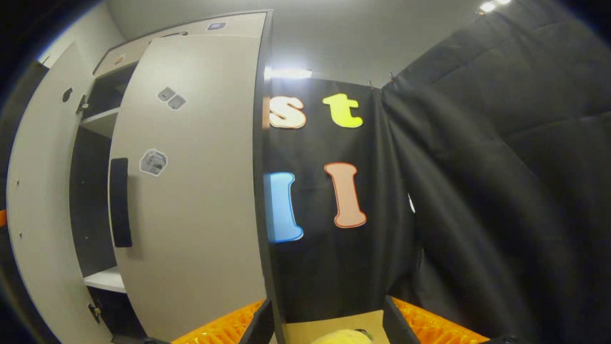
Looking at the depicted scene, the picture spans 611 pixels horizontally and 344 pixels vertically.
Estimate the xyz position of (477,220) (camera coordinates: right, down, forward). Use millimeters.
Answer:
(620, 177, 630)

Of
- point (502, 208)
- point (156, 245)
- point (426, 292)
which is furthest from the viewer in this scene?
point (426, 292)

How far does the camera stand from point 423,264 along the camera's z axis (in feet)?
2.79

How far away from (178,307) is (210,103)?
428mm

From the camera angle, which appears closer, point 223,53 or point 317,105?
point 223,53

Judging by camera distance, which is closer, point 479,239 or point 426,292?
point 479,239

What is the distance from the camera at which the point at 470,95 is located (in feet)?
2.23

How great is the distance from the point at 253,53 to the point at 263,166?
0.30 m

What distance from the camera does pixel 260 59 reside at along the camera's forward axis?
0.43 m

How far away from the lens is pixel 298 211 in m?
0.88

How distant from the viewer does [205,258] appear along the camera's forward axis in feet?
1.07

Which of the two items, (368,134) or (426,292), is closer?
(426,292)

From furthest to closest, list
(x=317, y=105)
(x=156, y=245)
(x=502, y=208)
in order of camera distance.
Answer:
(x=317, y=105), (x=502, y=208), (x=156, y=245)

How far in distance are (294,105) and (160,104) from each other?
2.620 ft

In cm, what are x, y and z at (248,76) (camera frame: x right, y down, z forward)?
(-11.8, -22.2, 41.4)

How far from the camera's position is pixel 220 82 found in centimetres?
40.1

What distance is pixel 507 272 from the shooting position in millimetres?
441

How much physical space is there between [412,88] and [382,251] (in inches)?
37.74

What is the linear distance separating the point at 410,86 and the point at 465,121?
456mm

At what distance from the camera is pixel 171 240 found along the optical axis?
320 mm

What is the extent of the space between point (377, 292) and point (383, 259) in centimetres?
18.7

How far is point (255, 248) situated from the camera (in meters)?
0.35

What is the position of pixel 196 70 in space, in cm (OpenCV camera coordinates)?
(-23.3, -25.4, 40.1)
